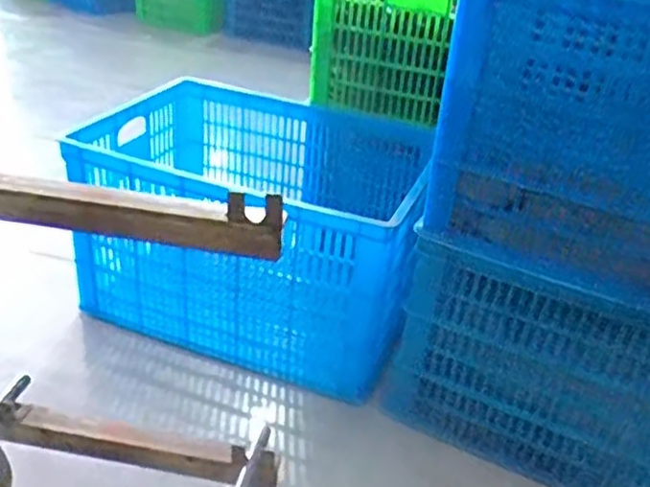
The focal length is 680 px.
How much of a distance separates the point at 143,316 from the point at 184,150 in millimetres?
553

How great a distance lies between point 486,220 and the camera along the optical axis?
1.028 metres

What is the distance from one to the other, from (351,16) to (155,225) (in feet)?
3.996

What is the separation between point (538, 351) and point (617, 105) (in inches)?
17.02

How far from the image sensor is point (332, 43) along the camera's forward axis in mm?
1583

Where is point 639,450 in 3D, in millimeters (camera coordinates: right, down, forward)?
(514, 337, 1112)

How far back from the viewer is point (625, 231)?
0.893 m

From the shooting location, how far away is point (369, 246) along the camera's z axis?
44.42 inches

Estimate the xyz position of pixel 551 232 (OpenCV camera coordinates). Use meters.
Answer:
(0.333, -0.016, 0.999)

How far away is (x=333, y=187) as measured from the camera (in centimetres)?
171.9

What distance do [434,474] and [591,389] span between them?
0.288 metres

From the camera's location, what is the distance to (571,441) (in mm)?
1141

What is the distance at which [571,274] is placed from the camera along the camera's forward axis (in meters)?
0.989

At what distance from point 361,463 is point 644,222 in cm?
59.3

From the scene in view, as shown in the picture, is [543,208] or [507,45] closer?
[507,45]

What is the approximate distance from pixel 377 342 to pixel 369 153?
0.594m

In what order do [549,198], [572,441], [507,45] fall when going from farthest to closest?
[572,441] → [549,198] → [507,45]

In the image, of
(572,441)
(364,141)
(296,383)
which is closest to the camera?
(572,441)

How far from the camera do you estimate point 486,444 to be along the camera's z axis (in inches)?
47.96

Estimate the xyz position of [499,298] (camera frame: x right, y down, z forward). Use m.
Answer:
(0.275, 0.087, 1.071)

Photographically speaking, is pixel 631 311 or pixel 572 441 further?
pixel 572 441

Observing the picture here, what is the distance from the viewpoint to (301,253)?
1166 mm
